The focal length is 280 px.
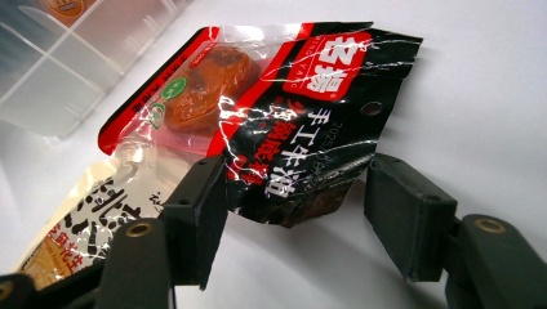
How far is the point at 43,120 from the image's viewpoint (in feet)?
0.71

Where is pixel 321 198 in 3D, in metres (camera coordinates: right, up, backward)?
(0.017, -0.016, -0.098)

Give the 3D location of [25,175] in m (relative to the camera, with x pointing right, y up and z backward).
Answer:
(-0.211, -0.018, -0.236)

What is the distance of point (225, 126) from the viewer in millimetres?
128

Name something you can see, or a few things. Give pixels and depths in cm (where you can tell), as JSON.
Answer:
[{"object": "clear tray", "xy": [65, 58]}, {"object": "tan packet", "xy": [76, 219], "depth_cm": 15.1}]

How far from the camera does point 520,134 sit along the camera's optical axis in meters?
0.10

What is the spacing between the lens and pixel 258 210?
0.11m

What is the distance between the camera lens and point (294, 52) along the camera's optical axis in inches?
5.69

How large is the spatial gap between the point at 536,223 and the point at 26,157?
1.137ft

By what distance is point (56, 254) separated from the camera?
146 millimetres

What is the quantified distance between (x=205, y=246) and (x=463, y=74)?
0.12 metres

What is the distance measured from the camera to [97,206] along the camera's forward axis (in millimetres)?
151

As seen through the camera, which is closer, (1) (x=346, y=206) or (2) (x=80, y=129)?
(1) (x=346, y=206)

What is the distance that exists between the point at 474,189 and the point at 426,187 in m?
0.04

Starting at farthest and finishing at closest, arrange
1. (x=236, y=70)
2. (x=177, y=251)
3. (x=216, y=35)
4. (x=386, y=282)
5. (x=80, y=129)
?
(x=80, y=129) > (x=216, y=35) > (x=236, y=70) > (x=386, y=282) > (x=177, y=251)

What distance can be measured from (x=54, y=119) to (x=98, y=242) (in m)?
0.14

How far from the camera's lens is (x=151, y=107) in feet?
0.52

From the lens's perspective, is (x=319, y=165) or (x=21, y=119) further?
(x=21, y=119)
